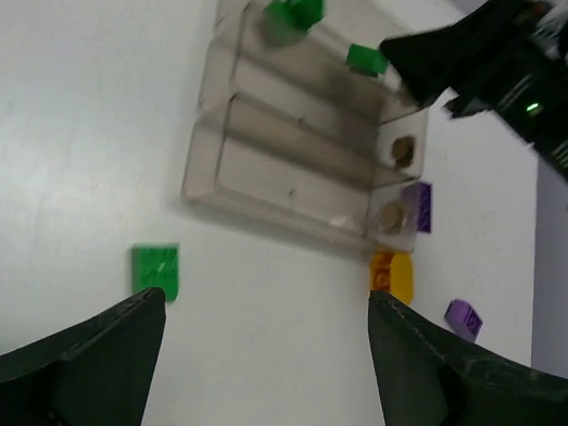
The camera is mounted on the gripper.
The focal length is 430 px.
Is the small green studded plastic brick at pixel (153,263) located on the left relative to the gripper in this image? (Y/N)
Y.
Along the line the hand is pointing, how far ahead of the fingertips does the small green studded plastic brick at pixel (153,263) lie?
0.115 m.
